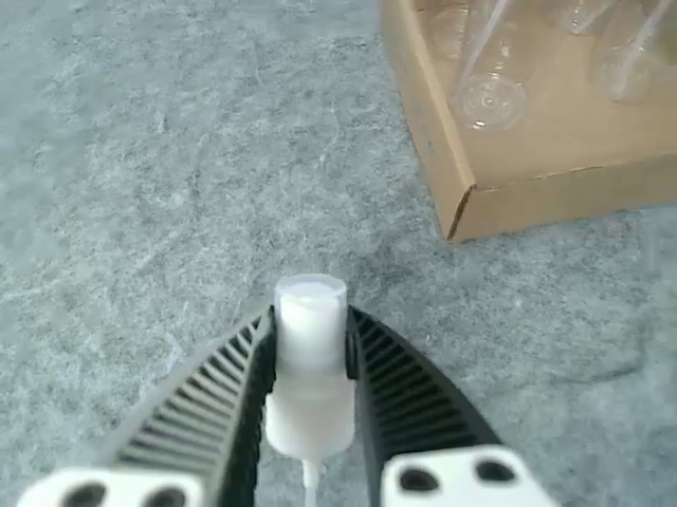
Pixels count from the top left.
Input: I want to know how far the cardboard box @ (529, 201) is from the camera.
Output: 7.6 inches
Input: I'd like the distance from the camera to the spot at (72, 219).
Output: 9.4 inches
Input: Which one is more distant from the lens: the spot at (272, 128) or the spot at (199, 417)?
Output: the spot at (272, 128)
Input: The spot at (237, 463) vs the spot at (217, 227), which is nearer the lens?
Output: the spot at (237, 463)
